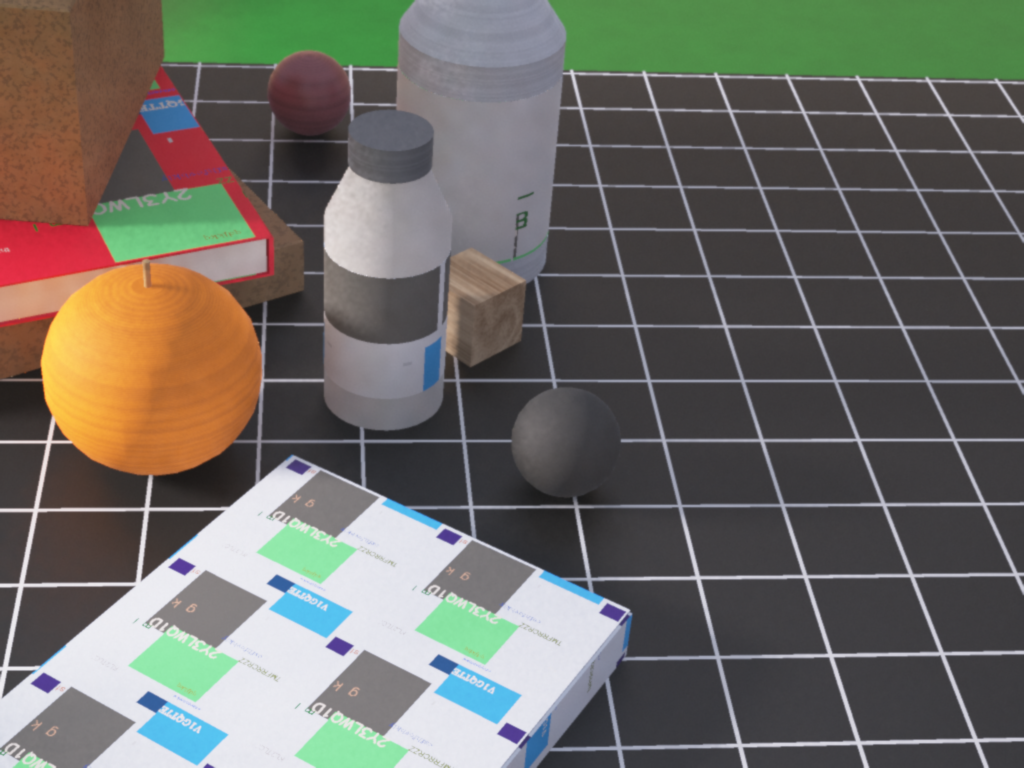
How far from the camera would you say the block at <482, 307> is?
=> 0.694 metres.
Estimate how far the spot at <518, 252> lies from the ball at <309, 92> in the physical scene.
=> 0.149 metres.
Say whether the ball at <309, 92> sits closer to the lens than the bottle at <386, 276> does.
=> No.
